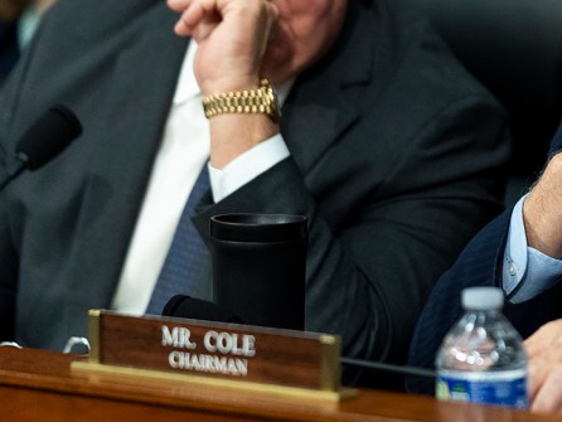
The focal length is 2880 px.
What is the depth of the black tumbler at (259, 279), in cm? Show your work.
Edges: (259, 214), (259, 326)
True span: about 8.8 cm
Apparent span = 326 - 214 = 112 px
Distance from the camera = focal length * true span / apparent span = 2880 * 8.8 / 112 = 226.3 cm
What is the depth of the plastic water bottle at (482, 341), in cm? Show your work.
Edges: (482, 286), (482, 404)
True span: about 8.7 cm
Apparent span = 404 - 286 = 118 px
Distance from the camera = focal length * true span / apparent span = 2880 * 8.7 / 118 = 212.3 cm
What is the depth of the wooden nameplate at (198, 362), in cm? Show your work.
Edges: (87, 336), (341, 369)
True span: about 18.8 cm
Apparent span = sqrt((341 - 87)^2 + (369 - 336)^2) = 256 px
Distance from the camera = focal length * true span / apparent span = 2880 * 18.8 / 256 = 211.5 cm
